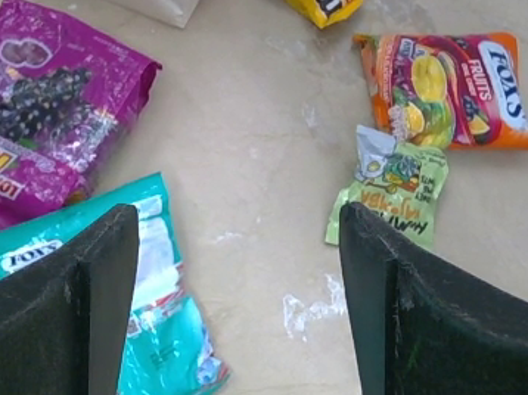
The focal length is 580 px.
Set the gripper width for the orange-red packet @ (444, 92): how wide is it, in cm? Return JSON.
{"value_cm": 13.1}

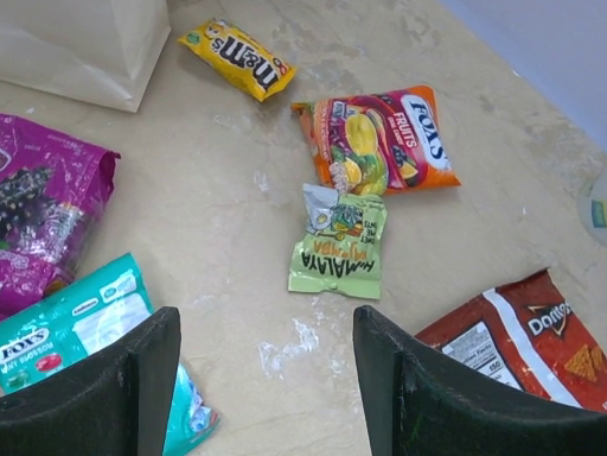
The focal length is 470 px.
Set the gripper width for the small green packet @ (337, 258): how wide is it, in cm? Return JSON.
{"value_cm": 7.4}

